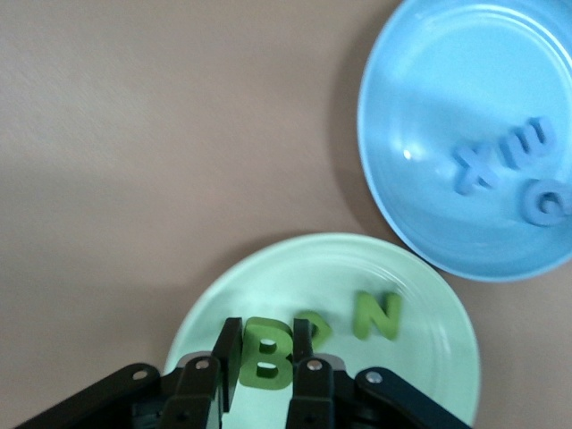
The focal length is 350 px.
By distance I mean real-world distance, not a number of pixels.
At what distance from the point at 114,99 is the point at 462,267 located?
0.239m

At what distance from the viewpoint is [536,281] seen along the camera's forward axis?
0.254m

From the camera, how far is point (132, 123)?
0.204 meters

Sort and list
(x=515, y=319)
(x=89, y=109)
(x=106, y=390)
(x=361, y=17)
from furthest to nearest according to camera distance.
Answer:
1. (x=515, y=319)
2. (x=361, y=17)
3. (x=89, y=109)
4. (x=106, y=390)

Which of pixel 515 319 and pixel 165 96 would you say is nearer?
pixel 165 96

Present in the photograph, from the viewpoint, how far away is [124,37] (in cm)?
19.9

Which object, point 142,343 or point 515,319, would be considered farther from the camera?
point 515,319

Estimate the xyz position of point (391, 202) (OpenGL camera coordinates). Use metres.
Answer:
(0.064, 0.010, -0.216)

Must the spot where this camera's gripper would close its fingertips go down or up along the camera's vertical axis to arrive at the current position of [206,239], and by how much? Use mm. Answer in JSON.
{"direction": "up", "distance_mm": 49}

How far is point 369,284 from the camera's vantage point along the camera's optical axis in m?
0.225

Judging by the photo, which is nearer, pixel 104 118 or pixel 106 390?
pixel 106 390

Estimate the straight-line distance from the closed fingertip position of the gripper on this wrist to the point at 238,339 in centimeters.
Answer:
2.0

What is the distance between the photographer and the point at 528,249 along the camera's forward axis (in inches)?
9.16

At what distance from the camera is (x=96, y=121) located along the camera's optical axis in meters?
0.201

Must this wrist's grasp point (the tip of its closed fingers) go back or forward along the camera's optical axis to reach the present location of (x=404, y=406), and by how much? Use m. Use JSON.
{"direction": "back", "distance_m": 0.068}

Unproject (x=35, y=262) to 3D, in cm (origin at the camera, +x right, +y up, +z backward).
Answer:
(-14.9, -2.6, -20.2)

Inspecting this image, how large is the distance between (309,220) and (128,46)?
150mm

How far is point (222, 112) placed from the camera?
8.32 inches

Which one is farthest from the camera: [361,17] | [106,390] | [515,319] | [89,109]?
[515,319]

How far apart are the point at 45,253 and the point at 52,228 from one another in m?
0.016

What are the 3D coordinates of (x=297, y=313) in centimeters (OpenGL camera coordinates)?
(0.5, -6.0, -22.0)

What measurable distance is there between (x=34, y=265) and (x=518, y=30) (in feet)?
1.111

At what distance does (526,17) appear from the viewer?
0.225 metres

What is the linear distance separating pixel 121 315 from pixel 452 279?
8.73 inches

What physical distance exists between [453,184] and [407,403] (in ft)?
0.563

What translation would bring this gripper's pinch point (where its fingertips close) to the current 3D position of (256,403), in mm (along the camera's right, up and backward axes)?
(-11, -57, -57)

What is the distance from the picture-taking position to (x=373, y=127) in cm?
21.2
